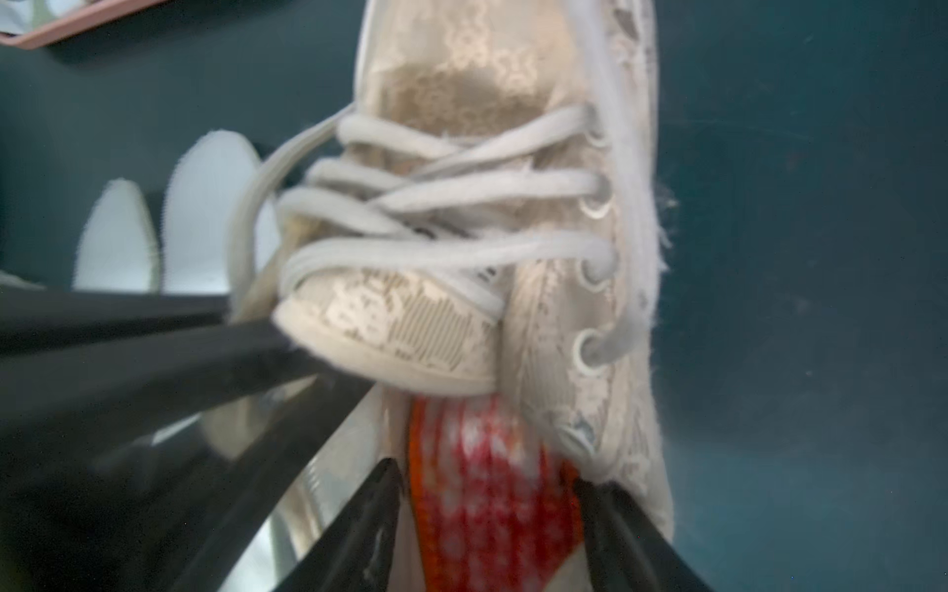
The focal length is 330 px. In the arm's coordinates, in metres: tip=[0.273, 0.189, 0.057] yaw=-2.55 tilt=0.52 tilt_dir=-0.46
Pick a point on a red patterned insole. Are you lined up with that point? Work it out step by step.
Red patterned insole: pixel (492, 487)
Spot straight below the gripper: (480, 480)
Error right in the image ≈ 0.005 m
Error up in the image ≈ 0.002 m
Image right, in the arm's axes = (cos(yaw), sin(yaw)) = (cos(-2.55), sin(-2.55)) = (-0.830, -0.558)
Image up, in the arm's axes = (-sin(yaw), cos(yaw)) = (0.558, -0.830)
Move = error right × image right + error up × image up = 0.005 × (-0.830, -0.558) + 0.002 × (0.558, -0.830) = (-0.003, -0.004) m
Target = tip + move = (0.273, 0.189) + (-0.003, -0.004) = (0.270, 0.185) m
Distance to move = √((-0.003)² + (-0.004)²) = 0.005 m
Lined up (within 0.02 m)? 0.005 < 0.02, so yes
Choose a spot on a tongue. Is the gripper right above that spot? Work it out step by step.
Tongue: pixel (391, 334)
Spot straight below the gripper: (480, 480)
Error right in the image ≈ -0.009 m
Error up in the image ≈ 0.044 m
Image right, in the arm's axes = (cos(yaw), sin(yaw)) = (cos(-2.55), sin(-2.55)) = (-0.830, -0.558)
Image up, in the arm's axes = (-sin(yaw), cos(yaw)) = (0.558, -0.830)
Move = error right × image right + error up × image up = -0.009 × (-0.830, -0.558) + 0.044 × (0.558, -0.830) = (0.032, -0.031) m
Target = tip + move = (0.273, 0.189) + (0.032, -0.031) = (0.305, 0.158) m
Distance to move = √(0.032² + (-0.031)²) = 0.045 m
Lined up (within 0.02 m)? 0.045 ≥ 0.02, so no
